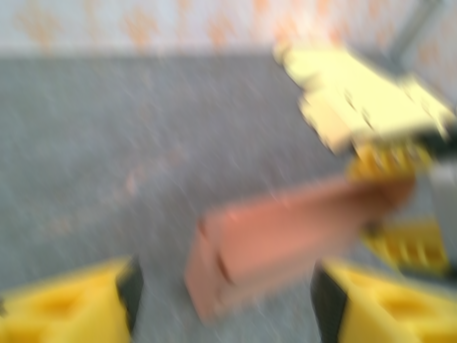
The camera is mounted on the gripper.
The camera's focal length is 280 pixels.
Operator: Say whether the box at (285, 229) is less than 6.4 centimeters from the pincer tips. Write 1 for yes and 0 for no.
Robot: 0
